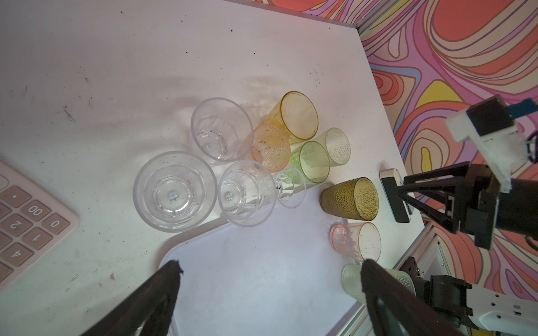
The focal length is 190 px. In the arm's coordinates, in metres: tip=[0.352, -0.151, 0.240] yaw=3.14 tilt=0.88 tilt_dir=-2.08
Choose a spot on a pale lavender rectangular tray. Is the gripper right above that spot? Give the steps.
Pale lavender rectangular tray: pixel (262, 276)
Spot straight below the gripper: (193, 239)
Error right in the picture ≈ 0.119 m
Error up in the picture ≈ -0.062 m
Picture right, in the arm's axes = (cos(yaw), sin(yaw)) = (cos(3.14), sin(3.14)) = (-1.000, 0.002)
Picture up, in the arm's axes = (-sin(yaw), cos(yaw)) = (-0.002, -1.000)
Move = error right × picture right + error up × picture up = 0.119 × (-1.000, 0.002) + (-0.062) × (-0.002, -1.000) = (-0.119, 0.062) m
Goal = tip + move = (0.352, -0.151) + (-0.119, 0.062) = (0.233, -0.089) m
Distance to move = √((-0.119)² + 0.062²) = 0.134 m
Lined up (within 0.02 m)? 0.134 ≥ 0.02, so no
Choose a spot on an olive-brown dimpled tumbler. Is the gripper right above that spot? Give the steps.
Olive-brown dimpled tumbler: pixel (349, 199)
Spot straight below the gripper: (193, 239)
Error right in the picture ≈ 0.253 m
Error up in the picture ≈ 0.059 m
Picture right, in the arm's axes = (cos(yaw), sin(yaw)) = (cos(3.14), sin(3.14)) = (-1.000, 0.002)
Picture up, in the arm's axes = (-sin(yaw), cos(yaw)) = (-0.002, -1.000)
Move = error right × picture right + error up × picture up = 0.253 × (-1.000, 0.002) + 0.059 × (-0.002, -1.000) = (-0.253, -0.058) m
Goal = tip + move = (0.352, -0.151) + (-0.253, -0.058) = (0.099, -0.209) m
Distance to move = √((-0.253)² + (-0.058)²) = 0.260 m
Lined up (within 0.02 m)? 0.260 ≥ 0.02, so no
